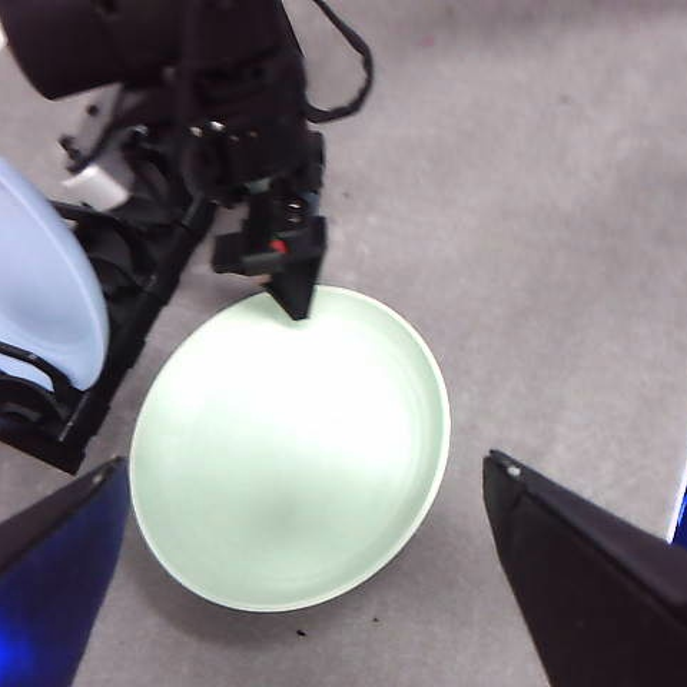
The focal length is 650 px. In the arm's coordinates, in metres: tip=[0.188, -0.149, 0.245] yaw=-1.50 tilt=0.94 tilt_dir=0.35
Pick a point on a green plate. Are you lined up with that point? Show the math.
Green plate: pixel (291, 447)
Where the gripper would land, going straight down: (480, 623)
Gap right in the image ≈ -0.099 m
Gap up in the image ≈ 0.103 m
Image right, in the arm's axes = (cos(yaw), sin(yaw)) = (cos(-1.50), sin(-1.50)) = (0.071, -0.997)
Image up, in the arm's axes = (-sin(yaw), cos(yaw)) = (0.997, 0.071)
Move = gap right · image right + gap up · image up = -0.099 · (0.071, -0.997) + 0.103 · (0.997, 0.071) = (0.096, 0.106) m
New position = tip + move = (0.188, -0.149) + (0.096, 0.106) = (0.284, -0.043) m
Length of the move = √(0.096² + 0.106²) = 0.143 m
Lined up (within 0.02 m)? 0.143 ≥ 0.02, so no
